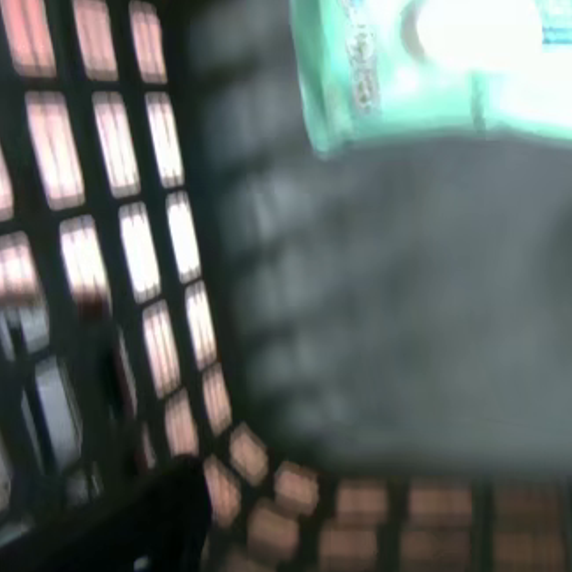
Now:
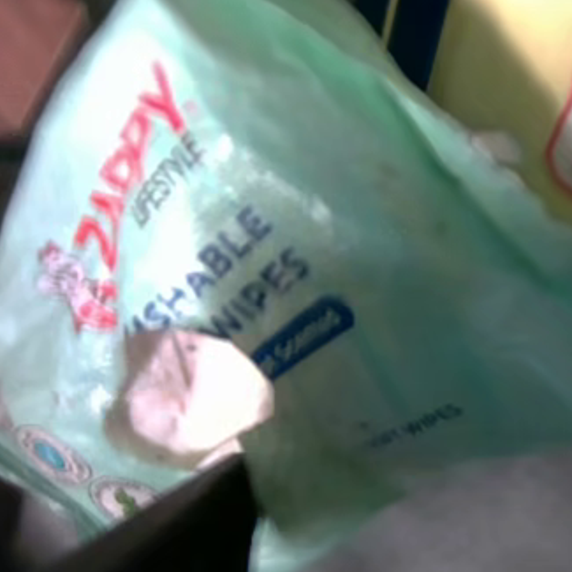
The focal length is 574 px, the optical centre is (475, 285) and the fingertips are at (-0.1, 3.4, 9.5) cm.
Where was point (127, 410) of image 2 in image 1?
[414, 24]
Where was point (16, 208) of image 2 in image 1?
out of view
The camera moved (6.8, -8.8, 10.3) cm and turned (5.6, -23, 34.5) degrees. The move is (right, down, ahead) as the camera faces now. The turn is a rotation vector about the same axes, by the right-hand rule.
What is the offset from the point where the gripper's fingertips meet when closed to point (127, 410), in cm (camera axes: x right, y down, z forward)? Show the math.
Match in image 1: (414, 24)
Lens distortion: small
With the camera's turn undone = (414, 24) rotated by (-5.6, 23, -34.5) degrees = (515, 99)
Parallax in x = 515 − 127 = 388 px
Pixels from centre = 515 − 475 = 40 px
Depth = (focal length × move right − pixels from centre × move ahead) ÷ parallax = (574 × 6.8 − 40 × 10.3) ÷ 388 = (3903.2 − 412) ÷ 388 = 3491.2 ÷ 388 = 9.0 cm
Right of the camera = (x − centre x) × depth ÷ focal length = (127 − 475) × 9.0 ÷ 574 = -5.5 cm
Down from the camera = (y − centre y) × depth ÷ focal length = (410 − 285) × 9.0 ÷ 574 = 2.0 cm
From the fingertips = (right, down, depth) − fingertips = (-5.5, 2.0, 9.0) − (-0.1, 3.4, 9.5) = (-5.4, -1.4, -0.5) cm
If I closed now, would that point be between the fingertips? no
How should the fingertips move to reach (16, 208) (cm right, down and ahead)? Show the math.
Match in image 1: out of view, so can't triangulate
Depth by eye ≈ 8.0 cm
Right of the camera = (x − centre x) × depth ÷ focal length = (16 − 475) × 8.0 ÷ 574 = -6.4 cm
Down from the camera = (y − centre y) × depth ÷ focal length = (208 − 285) × 8.0 ÷ 574 = -1.1 cm
From the fingertips = (right, down, depth) − fingertips = (-6.4, -1.1, 8.0) − (-0.1, 3.4, 9.5) = (-6.3, -4.5, -1.5) cm
If I closed now, would that point be between the fingertips? no
